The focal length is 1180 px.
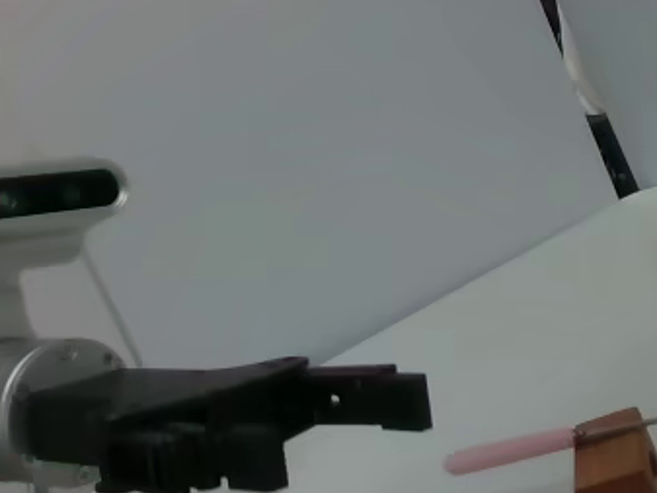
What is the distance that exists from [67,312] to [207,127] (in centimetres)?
16.8

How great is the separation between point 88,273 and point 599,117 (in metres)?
0.438

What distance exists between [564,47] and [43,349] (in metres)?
0.646

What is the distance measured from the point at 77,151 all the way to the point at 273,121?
0.146 meters

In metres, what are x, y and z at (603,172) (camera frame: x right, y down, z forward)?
(0.233, -0.063, 0.988)

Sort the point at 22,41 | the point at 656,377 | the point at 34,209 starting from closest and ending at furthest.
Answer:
the point at 34,209, the point at 656,377, the point at 22,41

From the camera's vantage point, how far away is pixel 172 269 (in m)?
0.885

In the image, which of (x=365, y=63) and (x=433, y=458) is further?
(x=365, y=63)

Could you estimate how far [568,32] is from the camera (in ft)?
3.192

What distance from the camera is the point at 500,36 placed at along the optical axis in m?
0.951

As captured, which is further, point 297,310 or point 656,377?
point 297,310

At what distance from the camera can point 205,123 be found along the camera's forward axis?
0.884m

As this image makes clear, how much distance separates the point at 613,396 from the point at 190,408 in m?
0.292

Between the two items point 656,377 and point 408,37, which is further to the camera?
point 408,37

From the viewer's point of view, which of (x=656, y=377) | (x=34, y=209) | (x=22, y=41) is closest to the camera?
(x=34, y=209)

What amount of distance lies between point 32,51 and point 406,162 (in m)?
0.292

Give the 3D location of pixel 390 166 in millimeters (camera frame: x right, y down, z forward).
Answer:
(49, -63, 929)

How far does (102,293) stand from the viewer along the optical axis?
2.860ft

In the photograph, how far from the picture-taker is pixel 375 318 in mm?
933

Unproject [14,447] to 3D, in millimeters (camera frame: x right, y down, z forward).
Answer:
(-108, 69, 420)

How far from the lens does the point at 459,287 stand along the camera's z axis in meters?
0.950

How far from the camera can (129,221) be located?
2.867ft

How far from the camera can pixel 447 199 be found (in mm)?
945
